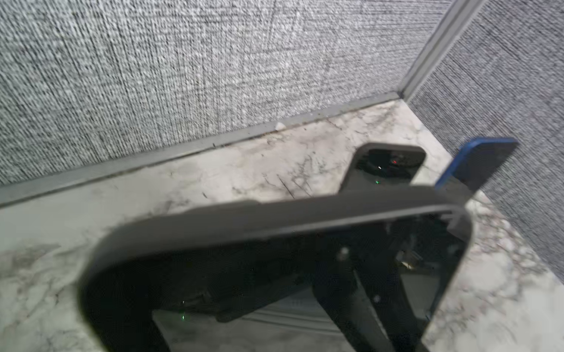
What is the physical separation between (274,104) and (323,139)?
0.354 ft

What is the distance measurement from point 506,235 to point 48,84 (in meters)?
0.71

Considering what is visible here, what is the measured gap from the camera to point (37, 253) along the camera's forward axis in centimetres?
27.2

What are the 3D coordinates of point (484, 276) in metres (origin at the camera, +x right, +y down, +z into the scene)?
(0.333, 0.154, 0.390)

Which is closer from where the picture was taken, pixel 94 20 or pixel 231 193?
pixel 94 20

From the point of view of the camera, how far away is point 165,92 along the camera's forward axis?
34.7 centimetres

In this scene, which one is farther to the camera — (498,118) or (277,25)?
(498,118)

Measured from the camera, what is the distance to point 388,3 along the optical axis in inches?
16.88

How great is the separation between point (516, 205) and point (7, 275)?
820mm

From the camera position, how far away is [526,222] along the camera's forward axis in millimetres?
504

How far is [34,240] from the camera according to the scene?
27.9 cm

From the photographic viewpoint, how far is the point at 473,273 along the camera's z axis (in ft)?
1.27

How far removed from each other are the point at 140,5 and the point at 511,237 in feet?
2.17

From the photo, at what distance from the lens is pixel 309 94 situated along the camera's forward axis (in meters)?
0.49

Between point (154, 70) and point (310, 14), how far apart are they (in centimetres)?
22.6

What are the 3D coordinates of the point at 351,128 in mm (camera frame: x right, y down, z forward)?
(141, -87, 501)

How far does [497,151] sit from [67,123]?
1.575 feet

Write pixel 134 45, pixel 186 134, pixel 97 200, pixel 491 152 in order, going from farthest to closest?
pixel 186 134 > pixel 97 200 > pixel 134 45 > pixel 491 152

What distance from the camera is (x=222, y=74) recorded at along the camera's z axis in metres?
0.37

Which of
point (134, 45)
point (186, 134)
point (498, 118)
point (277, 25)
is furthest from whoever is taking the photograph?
point (498, 118)

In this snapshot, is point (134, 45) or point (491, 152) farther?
point (134, 45)

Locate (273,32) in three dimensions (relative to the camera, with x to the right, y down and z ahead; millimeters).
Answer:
(-11, -187, 365)

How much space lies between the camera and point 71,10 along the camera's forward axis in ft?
0.81
